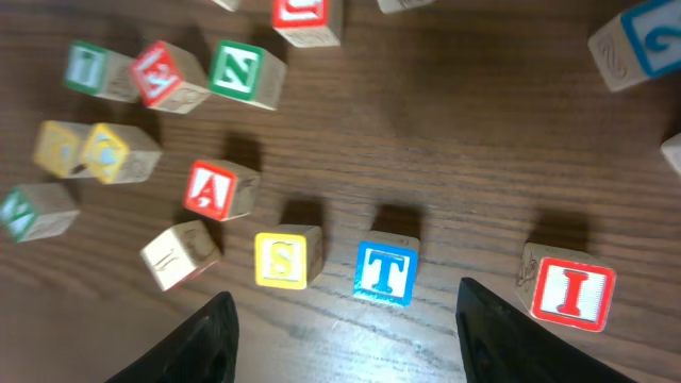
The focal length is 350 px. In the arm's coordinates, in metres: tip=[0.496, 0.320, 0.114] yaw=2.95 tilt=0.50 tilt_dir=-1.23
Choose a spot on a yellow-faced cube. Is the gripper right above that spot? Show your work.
Yellow-faced cube: at (289, 264)
Going straight down, the gripper lands at: (381, 259)
Offset right in the image ≈ -0.050 m
Offset up in the image ≈ -0.006 m
Image right, in the arm's axes = (cos(yaw), sin(yaw)) = (cos(2.95), sin(2.95)) = (-0.982, 0.190)
Image up, in the arm's axes = (-sin(yaw), cos(yaw)) = (-0.190, -0.982)
Move = offset right × image right + offset up × image up = -0.050 × (-0.982, 0.190) + (-0.006) × (-0.190, -0.982) = (0.050, -0.004) m
Goal = tip + move = (0.496, 0.320) + (0.050, -0.004) = (0.546, 0.316) m
Distance to move = √(0.050² + (-0.004)²) = 0.050 m
Lined up (within 0.02 m)? 0.050 ≥ 0.02, so no
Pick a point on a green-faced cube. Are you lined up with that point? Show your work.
Green-faced cube: at (247, 70)
Going straight down, the gripper lands at: (381, 259)
Offset right in the image ≈ -0.073 m
Offset up in the image ≈ 0.100 m
Image right, in the arm's axes = (cos(yaw), sin(yaw)) = (cos(2.95), sin(2.95)) = (-0.982, 0.190)
Image up, in the arm's axes = (-sin(yaw), cos(yaw)) = (-0.190, -0.982)
Move = offset right × image right + offset up × image up = -0.073 × (-0.982, 0.190) + 0.100 × (-0.190, -0.982) = (0.053, -0.112) m
Goal = tip + move = (0.496, 0.320) + (0.053, -0.112) = (0.549, 0.208) m
Distance to move = √(0.053² + (-0.112)²) = 0.124 m
Lined up (within 0.02 m)? 0.124 ≥ 0.02, so no
